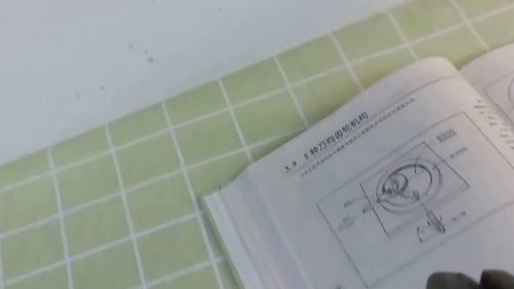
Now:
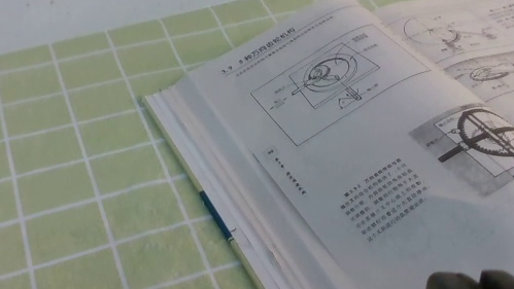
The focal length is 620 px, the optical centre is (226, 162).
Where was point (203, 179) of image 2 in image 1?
out of view
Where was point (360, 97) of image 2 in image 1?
[443, 228]
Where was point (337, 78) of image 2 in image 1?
[416, 196]
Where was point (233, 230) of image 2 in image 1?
out of view
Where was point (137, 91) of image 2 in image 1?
[196, 187]
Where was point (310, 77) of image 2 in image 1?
[384, 190]
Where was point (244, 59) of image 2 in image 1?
[310, 152]
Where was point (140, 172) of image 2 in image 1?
out of view
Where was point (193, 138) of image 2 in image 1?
[254, 260]
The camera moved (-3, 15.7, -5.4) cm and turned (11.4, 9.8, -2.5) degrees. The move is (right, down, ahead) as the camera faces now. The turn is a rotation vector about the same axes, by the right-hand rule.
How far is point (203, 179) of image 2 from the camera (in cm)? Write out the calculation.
In image 1: out of view, so can't triangulate
Estimated depth: about 40.6 cm
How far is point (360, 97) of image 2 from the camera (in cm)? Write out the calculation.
In image 1: (443, 228)
Lens distortion: small
Without the rotation = (443, 228) rotated by (-11.4, -9.8, 2.5) degrees = (330, 359)
Shift in y = 359 - 97 = 262 px
Pixels from centre = 359 - 162 = 197 px
Depth = (focal length * move down - pixels from centre * move ahead) / shift = (620 * 15.7 - 197 * (-5.4)) / 262 = (9734 - (-1063.8)) / 262 = 10797.8 / 262 = 41.2 cm
